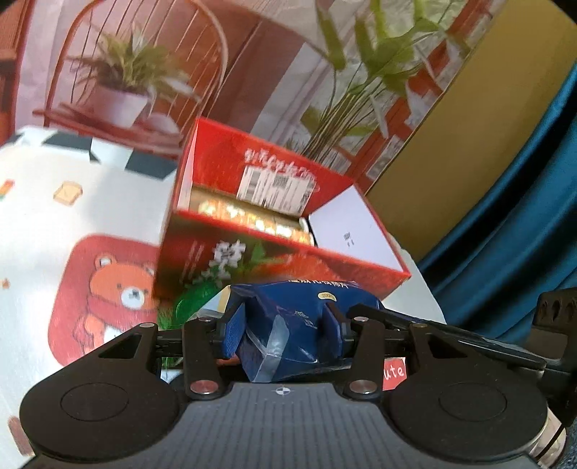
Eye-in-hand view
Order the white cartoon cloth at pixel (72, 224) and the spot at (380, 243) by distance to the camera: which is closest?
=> white cartoon cloth at pixel (72, 224)
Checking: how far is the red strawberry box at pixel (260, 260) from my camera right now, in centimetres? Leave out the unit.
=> 24.3
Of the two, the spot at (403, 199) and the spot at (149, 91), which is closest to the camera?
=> spot at (149, 91)
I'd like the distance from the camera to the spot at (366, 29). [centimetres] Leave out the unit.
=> 42.5
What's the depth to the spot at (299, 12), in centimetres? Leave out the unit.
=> 38.5
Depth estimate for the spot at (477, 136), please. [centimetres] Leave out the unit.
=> 63.2
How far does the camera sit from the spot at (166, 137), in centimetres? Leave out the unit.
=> 52.3
